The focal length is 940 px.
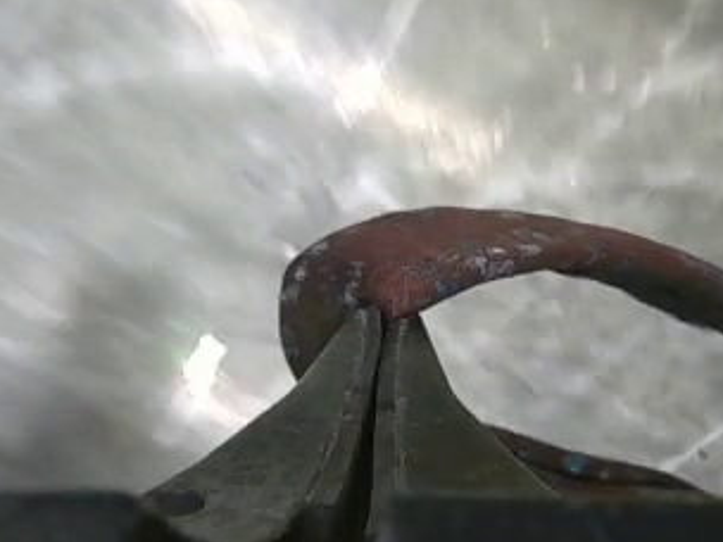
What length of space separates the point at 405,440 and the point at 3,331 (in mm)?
316

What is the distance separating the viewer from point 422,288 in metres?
0.150

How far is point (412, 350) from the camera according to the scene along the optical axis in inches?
4.83

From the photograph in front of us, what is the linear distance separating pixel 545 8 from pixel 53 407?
23.9 centimetres

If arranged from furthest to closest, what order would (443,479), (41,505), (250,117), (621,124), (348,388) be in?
(250,117) > (621,124) > (348,388) > (443,479) > (41,505)

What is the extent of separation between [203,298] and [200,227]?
27 millimetres

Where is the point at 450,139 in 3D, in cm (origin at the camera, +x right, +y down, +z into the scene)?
(3.2, -4.8, 33.5)

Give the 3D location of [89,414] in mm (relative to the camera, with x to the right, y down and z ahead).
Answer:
(-103, 54, 366)

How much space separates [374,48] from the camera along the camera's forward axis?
0.342m

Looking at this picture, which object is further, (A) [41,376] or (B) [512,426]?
(A) [41,376]

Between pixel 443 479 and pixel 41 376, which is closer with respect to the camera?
pixel 443 479

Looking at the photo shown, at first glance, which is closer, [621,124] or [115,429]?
[621,124]

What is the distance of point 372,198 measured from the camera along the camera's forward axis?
342 mm

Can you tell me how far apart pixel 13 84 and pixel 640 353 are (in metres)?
0.261

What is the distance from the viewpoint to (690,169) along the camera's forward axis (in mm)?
317

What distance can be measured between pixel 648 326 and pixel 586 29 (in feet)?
0.352

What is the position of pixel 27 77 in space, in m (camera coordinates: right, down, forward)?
(-0.132, -0.077, 0.373)

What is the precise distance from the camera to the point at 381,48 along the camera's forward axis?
341 mm

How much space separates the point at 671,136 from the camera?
31.8 cm

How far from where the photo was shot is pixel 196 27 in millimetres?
357

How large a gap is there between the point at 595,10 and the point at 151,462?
9.19 inches

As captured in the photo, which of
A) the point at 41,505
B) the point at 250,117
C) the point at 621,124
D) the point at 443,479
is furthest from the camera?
the point at 250,117

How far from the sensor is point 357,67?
343 millimetres
